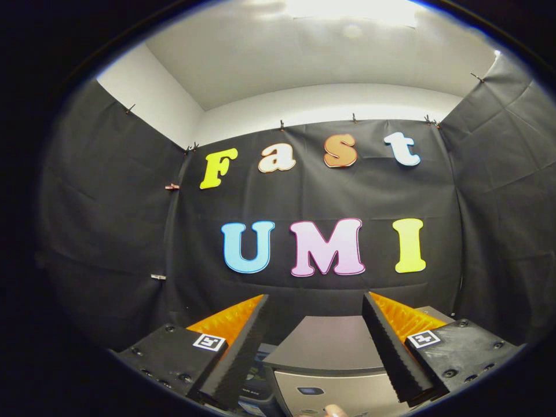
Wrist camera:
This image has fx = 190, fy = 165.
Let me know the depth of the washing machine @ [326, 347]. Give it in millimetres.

271

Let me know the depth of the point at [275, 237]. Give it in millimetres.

955

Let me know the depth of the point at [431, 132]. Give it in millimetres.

875

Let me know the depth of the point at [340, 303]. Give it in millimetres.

734

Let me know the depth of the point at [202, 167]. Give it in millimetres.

1357

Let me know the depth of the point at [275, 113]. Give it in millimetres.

1608

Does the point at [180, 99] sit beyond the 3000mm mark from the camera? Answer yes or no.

No.

